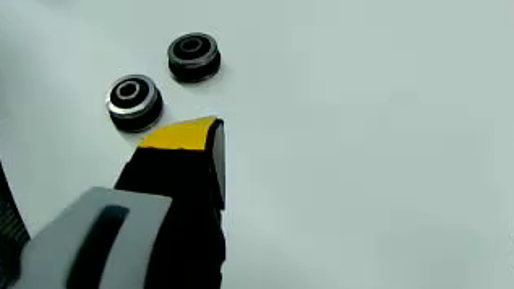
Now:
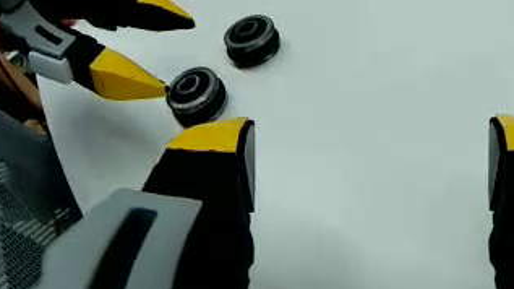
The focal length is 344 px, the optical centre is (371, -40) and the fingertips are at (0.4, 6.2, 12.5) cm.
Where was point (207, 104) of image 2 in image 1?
[145, 113]
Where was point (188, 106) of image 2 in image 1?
[127, 112]
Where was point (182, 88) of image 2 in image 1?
[121, 93]
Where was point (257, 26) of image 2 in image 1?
[201, 45]
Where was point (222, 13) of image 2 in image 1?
[169, 22]
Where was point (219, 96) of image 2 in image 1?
[156, 107]
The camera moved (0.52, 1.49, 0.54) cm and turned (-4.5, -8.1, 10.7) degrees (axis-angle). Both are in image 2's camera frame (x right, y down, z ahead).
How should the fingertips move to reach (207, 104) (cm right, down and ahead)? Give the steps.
Match in image 1: (145, 113)
Lens distortion: too large to triangulate
Depth: about 18.7 cm
Right of the camera: about -10.4 cm
Down from the camera: about 9.1 cm
From the fingertips = (right, down, depth) - fingertips = (-10.4, 9.1, 18.7) - (0.4, 6.2, 12.5) = (-10.8, 2.9, 6.2) cm
Would closing now pinch that exact spot? no
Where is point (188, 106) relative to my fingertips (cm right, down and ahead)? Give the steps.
Match in image 1: (127, 112)
Lens distortion: too large to triangulate
Depth: about 18.1 cm
Right of the camera: about -11.5 cm
Down from the camera: about 9.2 cm
From the fingertips = (right, down, depth) - fingertips = (-11.5, 9.2, 18.1) - (0.4, 6.2, 12.5) = (-11.9, 3.0, 5.6) cm
Would closing now pinch that exact spot? no
